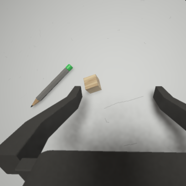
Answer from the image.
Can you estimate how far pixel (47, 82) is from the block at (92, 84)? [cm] Roughly 9.7 cm.
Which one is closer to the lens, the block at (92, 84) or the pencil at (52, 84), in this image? It's the block.
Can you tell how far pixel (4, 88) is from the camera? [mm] Estimated at 235 mm.
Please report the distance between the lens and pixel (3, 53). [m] 0.282 m from the camera.
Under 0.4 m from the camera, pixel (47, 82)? Yes.
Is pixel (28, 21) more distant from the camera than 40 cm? No.
